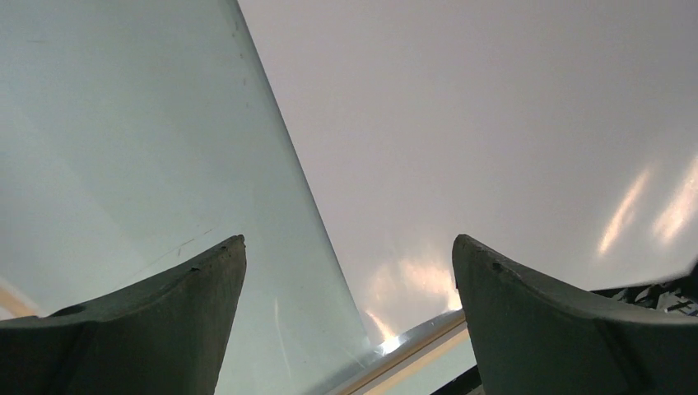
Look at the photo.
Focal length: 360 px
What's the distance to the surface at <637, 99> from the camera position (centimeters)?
Estimated at 34 centimeters.

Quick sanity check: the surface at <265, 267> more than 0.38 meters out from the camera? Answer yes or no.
no

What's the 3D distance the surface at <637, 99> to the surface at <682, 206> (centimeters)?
It comes to 20 centimeters.

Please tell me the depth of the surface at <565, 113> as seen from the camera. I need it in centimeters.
Its depth is about 32 centimeters.

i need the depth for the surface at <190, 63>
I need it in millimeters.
Roughly 210 millimeters from the viewpoint.

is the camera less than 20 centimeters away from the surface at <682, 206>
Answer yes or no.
no

